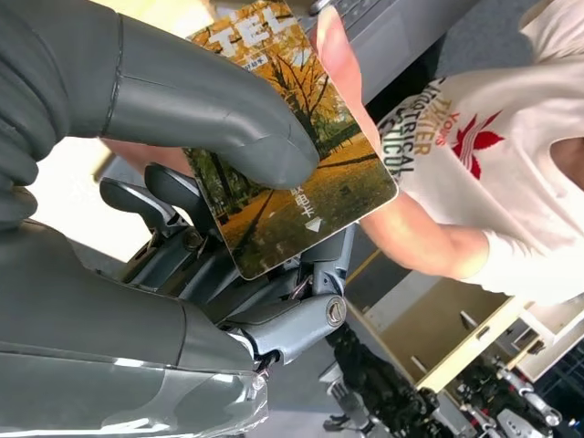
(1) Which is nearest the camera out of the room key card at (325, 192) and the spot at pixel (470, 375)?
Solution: It looks like the room key card at (325, 192) is nearer.
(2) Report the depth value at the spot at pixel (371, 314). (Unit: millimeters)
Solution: Around 3029 mm.
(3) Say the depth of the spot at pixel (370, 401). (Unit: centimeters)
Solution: About 176.5 cm from the camera.
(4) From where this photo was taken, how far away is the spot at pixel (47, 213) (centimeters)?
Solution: 44.3 cm or so.
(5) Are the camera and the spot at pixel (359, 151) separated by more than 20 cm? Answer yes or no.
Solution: no
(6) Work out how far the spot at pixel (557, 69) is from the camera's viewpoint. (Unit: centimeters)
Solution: Around 61.8 cm.
